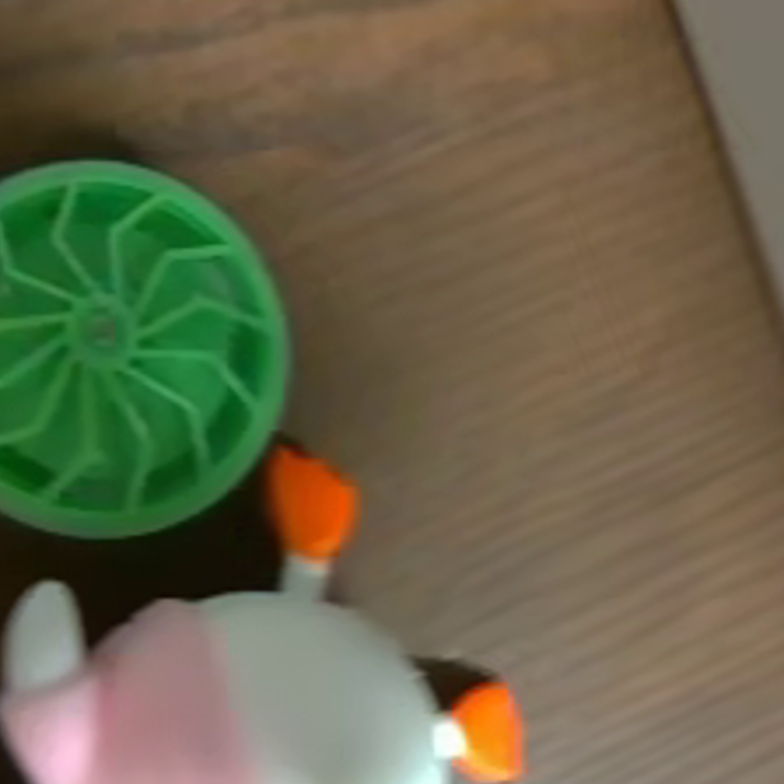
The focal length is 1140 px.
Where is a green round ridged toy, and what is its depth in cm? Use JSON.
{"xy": [96, 313], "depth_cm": 15.3}
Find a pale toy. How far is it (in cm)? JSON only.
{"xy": [236, 747], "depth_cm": 14.1}
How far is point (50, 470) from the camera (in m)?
0.157
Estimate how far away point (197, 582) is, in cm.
18.3
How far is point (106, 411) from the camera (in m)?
0.157
